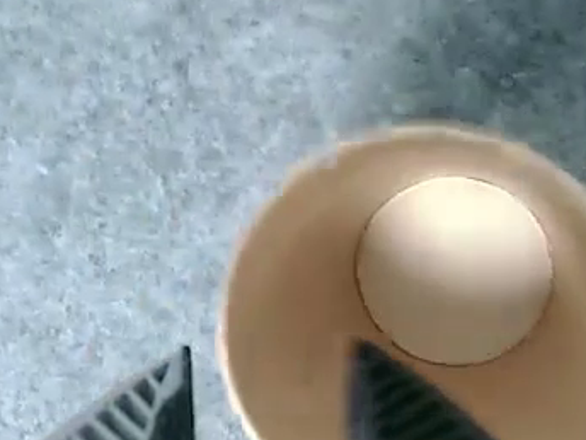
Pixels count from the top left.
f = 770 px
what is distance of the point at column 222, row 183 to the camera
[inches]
It's roughly 9.9 inches from the lens.
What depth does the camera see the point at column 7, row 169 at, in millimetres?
Around 281 millimetres.
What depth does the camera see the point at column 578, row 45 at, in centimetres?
Roughly 21.3 centimetres from the viewpoint.
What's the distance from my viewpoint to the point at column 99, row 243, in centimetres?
27.5 centimetres.
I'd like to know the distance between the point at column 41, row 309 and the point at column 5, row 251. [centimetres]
Looks like 2.6 centimetres.
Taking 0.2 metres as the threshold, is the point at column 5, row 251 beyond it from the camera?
yes
